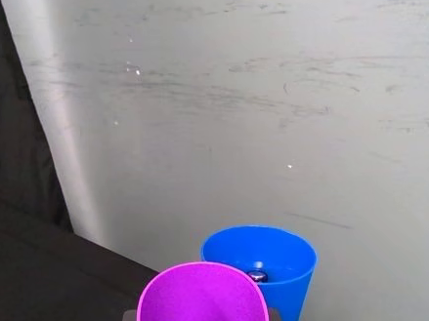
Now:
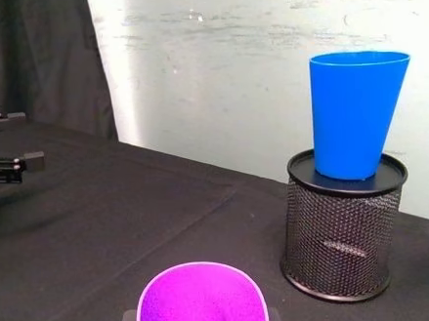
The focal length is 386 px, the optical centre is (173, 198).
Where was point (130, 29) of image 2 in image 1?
[67, 76]
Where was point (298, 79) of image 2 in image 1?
[241, 143]
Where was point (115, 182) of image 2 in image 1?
[27, 292]
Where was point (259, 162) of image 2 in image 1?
[207, 221]
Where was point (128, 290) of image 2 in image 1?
out of view
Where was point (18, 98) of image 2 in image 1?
out of view
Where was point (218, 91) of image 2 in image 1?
[161, 147]
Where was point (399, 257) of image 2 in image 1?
out of view
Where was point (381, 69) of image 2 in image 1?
out of view
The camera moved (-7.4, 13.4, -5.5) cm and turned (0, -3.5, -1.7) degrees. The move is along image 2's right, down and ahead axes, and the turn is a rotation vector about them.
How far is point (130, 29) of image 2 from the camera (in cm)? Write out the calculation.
Match in image 1: (67, 76)
Lens distortion: small
Without the rotation = (67, 76) rotated by (0, 3.5, 1.7) degrees = (96, 75)
Disparity in y = 75 − 29 = 46 px
Pixels from centre = 75 − 198 = -123 px
Depth = (focal length × move down − pixels from centre × move ahead) / disparity = (386 × 13.4 − (-123) × (-5.5)) / 46 = (5172.4 − 676.5) / 46 = 4495.9 / 46 = 97.7 cm
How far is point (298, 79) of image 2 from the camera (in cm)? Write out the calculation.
Match in image 1: (241, 143)
Lens distortion: small
Without the rotation = (241, 143) rotated by (0, 3.5, 1.7) degrees = (267, 145)
Disparity in y = 145 − 79 = 66 px
Pixels from centre = 145 − 198 = -53 px
Depth = (focal length × move down − pixels from centre × move ahead) / disparity = (386 × 13.4 − (-53) × (-5.5)) / 66 = (5172.4 − 291.5) / 66 = 4880.9 / 66 = 74.0 cm
